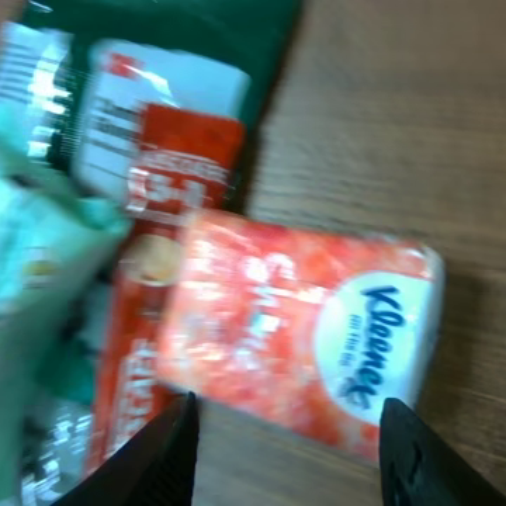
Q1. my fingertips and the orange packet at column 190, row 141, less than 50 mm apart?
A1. No

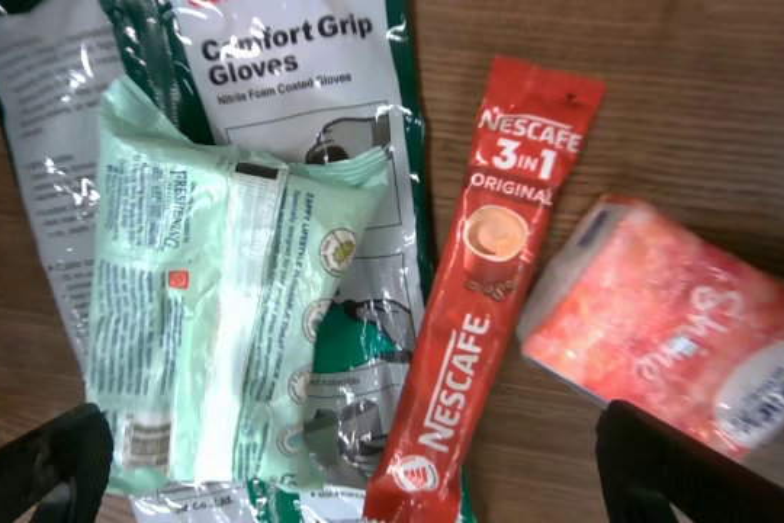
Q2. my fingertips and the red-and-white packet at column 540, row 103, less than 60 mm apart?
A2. No

